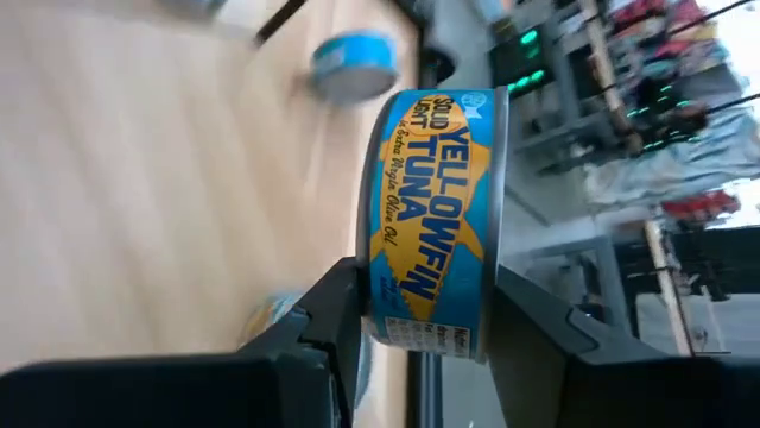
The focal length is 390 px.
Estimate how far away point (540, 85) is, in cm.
325.6
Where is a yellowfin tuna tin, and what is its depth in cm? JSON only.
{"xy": [431, 202], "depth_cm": 9.5}
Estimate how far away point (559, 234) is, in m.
3.773
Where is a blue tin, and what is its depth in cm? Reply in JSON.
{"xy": [354, 73], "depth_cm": 38.1}
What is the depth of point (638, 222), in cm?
402.4
